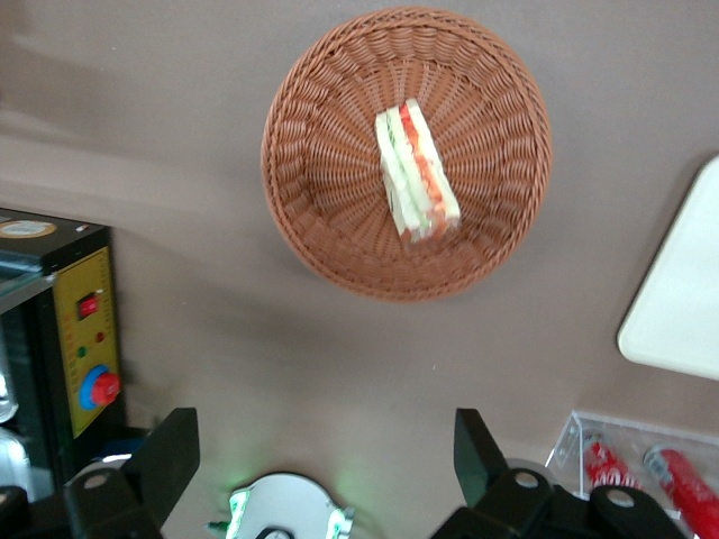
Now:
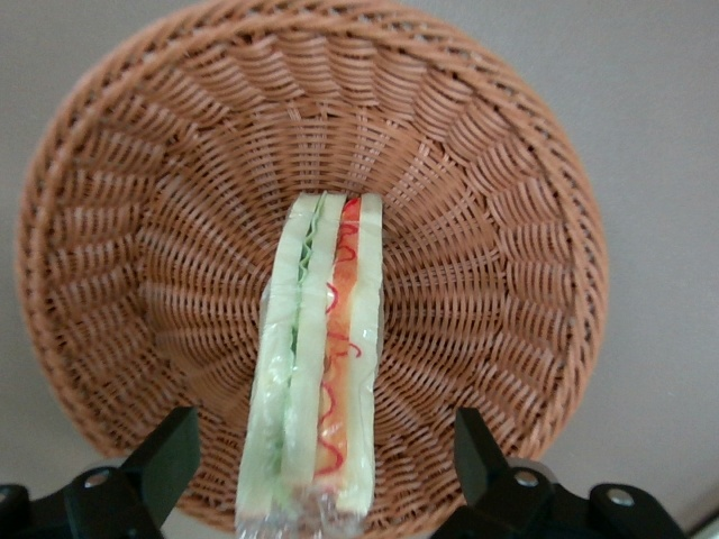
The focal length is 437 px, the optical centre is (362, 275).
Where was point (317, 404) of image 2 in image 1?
[423, 186]
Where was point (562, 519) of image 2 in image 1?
on the gripper
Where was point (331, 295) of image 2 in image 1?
[410, 146]
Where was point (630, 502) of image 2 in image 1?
on the gripper
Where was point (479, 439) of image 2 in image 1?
on the gripper
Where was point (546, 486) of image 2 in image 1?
on the gripper
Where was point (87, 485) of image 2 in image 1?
on the gripper
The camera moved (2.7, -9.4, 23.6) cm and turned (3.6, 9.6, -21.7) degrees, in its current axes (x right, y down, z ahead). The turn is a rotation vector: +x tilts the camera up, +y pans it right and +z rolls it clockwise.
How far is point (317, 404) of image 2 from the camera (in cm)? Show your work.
Same point in image 1: (423, 186)
Lens distortion: small
Corrected for the turn = (423, 186) rotated by (-3.6, -9.6, 21.7) degrees = (374, 229)
Shift in y = 229 - 404 = -175 px
Pixels from centre = 229 - 275 = -46 px
Depth = (focal length * move down - pixels from centre * move ahead) / shift = (437 * (-9.4) - (-46) * 23.6) / (-175) = (-4107.8 - (-1085.6)) / (-175) = -3022.2 / (-175) = 17.3 cm
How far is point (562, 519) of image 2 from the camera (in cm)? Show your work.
Same point in image 1: it moves with the camera, so can't triangulate
Estimated depth: about 9.8 cm
